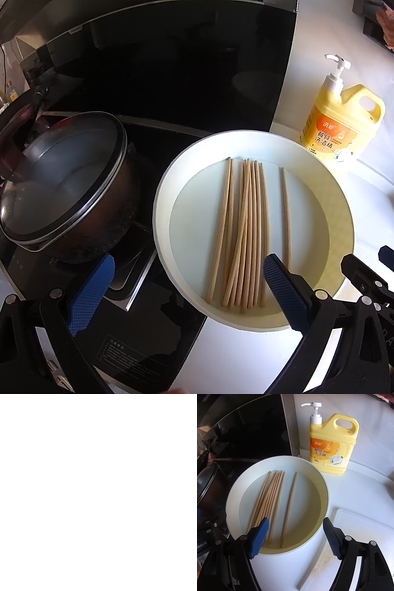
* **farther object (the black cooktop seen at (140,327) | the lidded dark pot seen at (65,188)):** the lidded dark pot
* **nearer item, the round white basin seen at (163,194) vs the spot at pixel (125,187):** the spot at pixel (125,187)
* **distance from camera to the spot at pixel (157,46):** 25.1 cm
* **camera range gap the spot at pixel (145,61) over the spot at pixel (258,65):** 5.7 cm
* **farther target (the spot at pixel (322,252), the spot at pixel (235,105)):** the spot at pixel (235,105)
